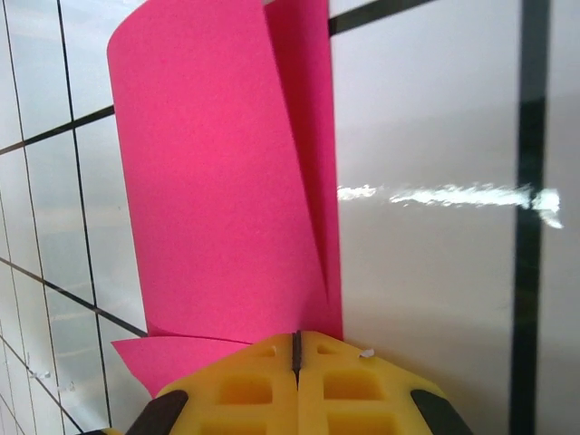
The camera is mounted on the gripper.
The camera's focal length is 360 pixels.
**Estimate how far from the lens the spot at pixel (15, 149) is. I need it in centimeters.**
26.5 cm.

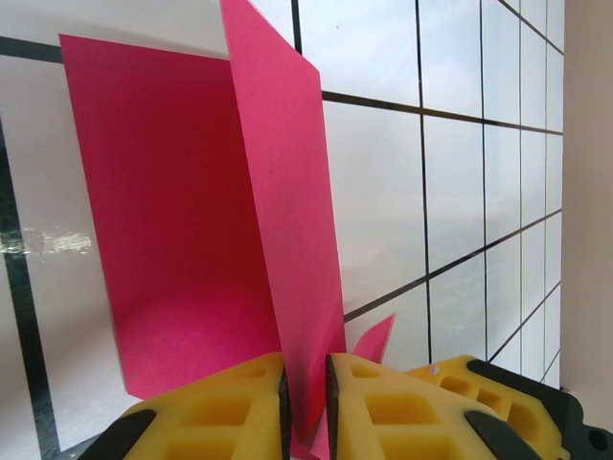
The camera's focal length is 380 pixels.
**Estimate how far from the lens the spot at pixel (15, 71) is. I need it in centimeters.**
8.6 cm.

